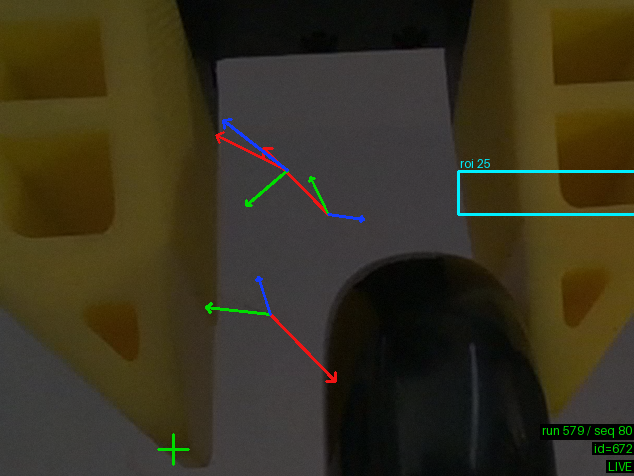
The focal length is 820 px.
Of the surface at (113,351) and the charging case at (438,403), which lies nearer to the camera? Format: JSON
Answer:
{"value": "charging case at (438,403)"}
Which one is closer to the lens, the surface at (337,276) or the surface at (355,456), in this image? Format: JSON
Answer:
{"value": "surface at (355,456)"}
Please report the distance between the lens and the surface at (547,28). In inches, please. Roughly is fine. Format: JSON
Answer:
{"value_in": 3}
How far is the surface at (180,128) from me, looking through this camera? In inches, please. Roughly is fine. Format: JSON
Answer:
{"value_in": 4}
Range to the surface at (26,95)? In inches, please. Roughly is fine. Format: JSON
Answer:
{"value_in": 4}
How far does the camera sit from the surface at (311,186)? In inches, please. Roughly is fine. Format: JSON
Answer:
{"value_in": 21}
